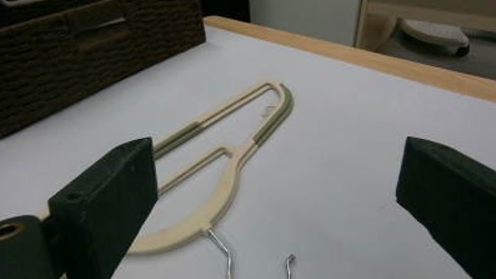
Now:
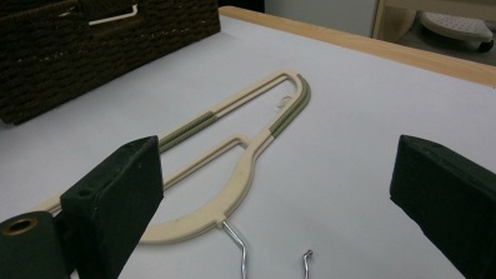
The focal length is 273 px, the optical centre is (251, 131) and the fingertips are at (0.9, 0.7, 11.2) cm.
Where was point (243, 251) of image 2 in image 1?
[229, 258]
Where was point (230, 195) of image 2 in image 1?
[216, 204]
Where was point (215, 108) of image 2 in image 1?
[201, 118]
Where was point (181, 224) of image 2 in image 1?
[168, 234]
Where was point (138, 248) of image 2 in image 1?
[127, 256]
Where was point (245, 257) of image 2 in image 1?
[230, 263]
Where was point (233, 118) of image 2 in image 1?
[218, 128]
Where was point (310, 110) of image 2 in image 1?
[292, 119]
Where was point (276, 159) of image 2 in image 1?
[260, 167]
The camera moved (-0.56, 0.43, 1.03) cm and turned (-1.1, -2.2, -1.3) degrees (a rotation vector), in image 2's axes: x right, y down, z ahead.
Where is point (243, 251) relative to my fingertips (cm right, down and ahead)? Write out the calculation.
Match in image 1: (229, 258)
Lens distortion: small
With the camera's turn undone = (229, 258) rotated by (1.1, 2.2, 1.3) degrees = (237, 251)
Shift in x = 237 - 243 = -6 px, too small to triangulate
Estimated depth: about 20.5 cm
Right of the camera = (x - centre x) * depth / focal length = (243 - 251) * 20.5 / 273 = -0.6 cm
Down from the camera = (y - centre y) * depth / focal length = (251 - 131) * 20.5 / 273 = 9.0 cm
From the fingertips = (right, down, depth) - fingertips = (-0.6, 9.0, 20.5) - (0.9, 0.7, 11.2) = (-1.5, 8.3, 9.3) cm
Between the fingers? no
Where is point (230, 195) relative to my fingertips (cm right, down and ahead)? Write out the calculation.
Match in image 1: (216, 204)
Lens distortion: small
With the camera's turn undone = (216, 204) rotated by (1.1, 2.2, 1.3) degrees = (225, 197)
Shift in x = 225 - 230 = -5 px, too small to triangulate
Estimated depth: about 24.1 cm
Right of the camera = (x - centre x) * depth / focal length = (230 - 251) * 24.1 / 273 = -1.9 cm
Down from the camera = (y - centre y) * depth / focal length = (195 - 131) * 24.1 / 273 = 5.6 cm
From the fingertips = (right, down, depth) - fingertips = (-1.9, 5.6, 24.1) - (0.9, 0.7, 11.2) = (-2.8, 4.9, 12.9) cm
Between the fingers? no
